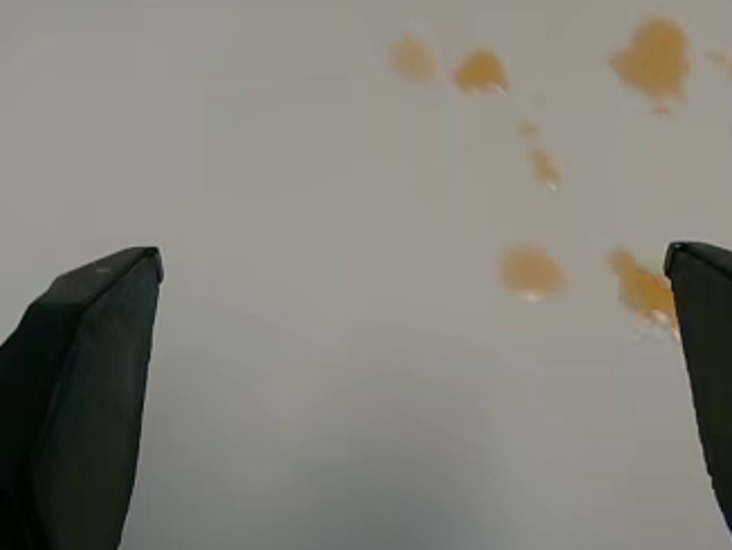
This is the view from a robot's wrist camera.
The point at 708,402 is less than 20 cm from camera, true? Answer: Yes.
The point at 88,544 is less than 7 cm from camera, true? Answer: No.
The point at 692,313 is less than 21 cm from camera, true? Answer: Yes.
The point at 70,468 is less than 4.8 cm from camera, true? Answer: No.
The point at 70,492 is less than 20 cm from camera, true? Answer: Yes.
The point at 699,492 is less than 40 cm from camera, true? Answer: Yes.
